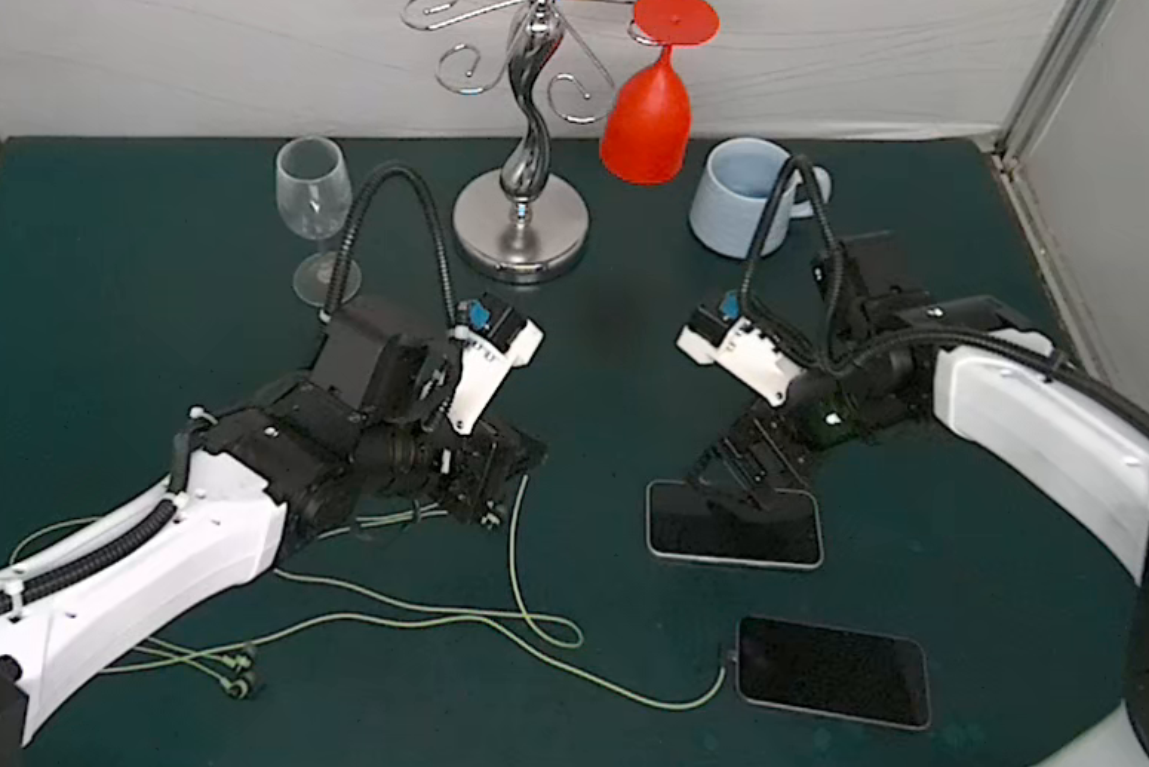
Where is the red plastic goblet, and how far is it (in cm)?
(645, 138), 99.8 cm
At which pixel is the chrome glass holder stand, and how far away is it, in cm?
(528, 221), 115.2 cm
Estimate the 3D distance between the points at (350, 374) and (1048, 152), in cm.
95.6
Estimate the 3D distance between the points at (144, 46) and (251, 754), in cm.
70.6
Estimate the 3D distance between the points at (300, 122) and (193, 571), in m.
0.788
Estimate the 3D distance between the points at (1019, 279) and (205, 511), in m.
0.932
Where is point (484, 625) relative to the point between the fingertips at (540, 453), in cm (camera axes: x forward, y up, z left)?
6.9, -15.4, 4.1
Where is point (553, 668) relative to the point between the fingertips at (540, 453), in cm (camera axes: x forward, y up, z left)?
5.3, -18.3, -1.4
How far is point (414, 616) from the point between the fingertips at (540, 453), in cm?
19.2
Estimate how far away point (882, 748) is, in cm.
83.5
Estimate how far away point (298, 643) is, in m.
0.878
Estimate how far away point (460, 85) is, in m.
0.900
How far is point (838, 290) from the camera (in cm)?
74.9
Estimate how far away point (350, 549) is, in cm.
93.2
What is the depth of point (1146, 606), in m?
0.485
